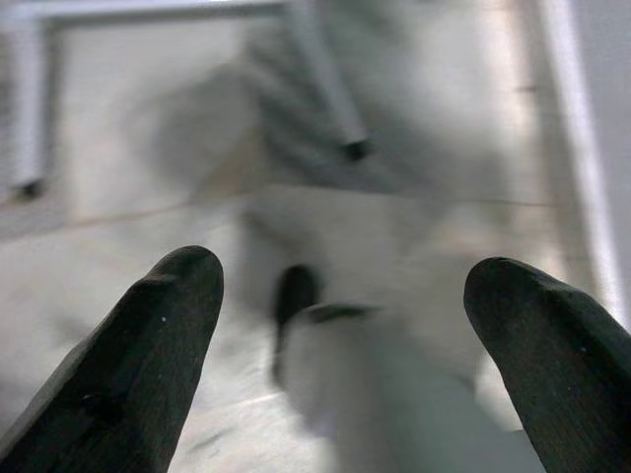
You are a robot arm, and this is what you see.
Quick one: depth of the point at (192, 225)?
24.3 in

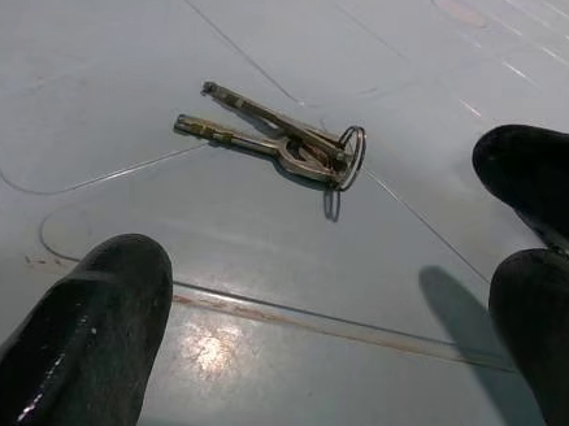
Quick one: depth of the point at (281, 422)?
4.0 in

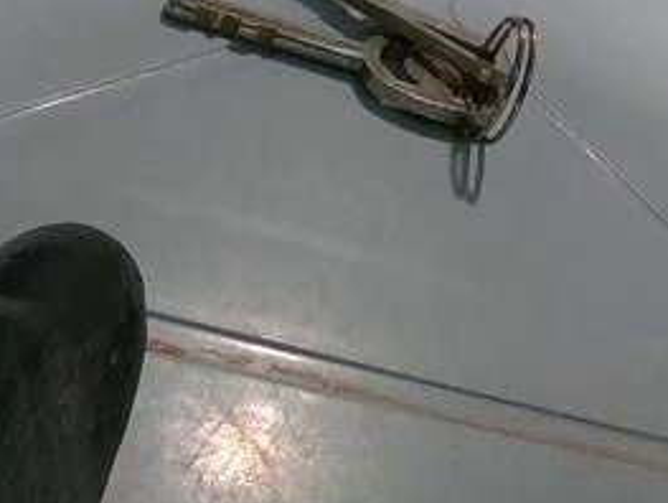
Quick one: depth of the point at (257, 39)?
6.5 in

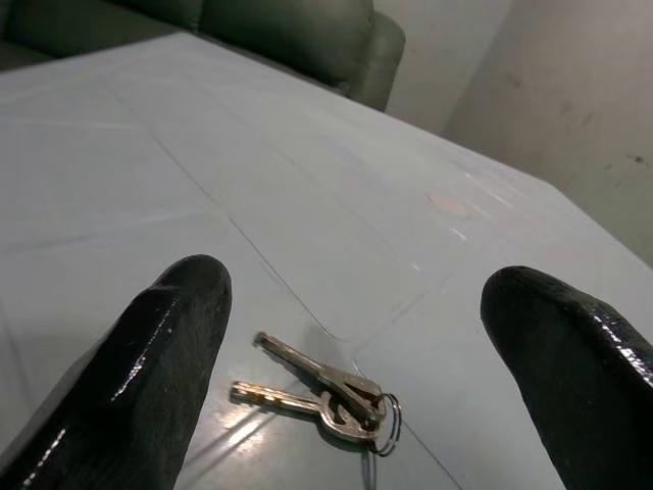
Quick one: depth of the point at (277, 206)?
11.0 in

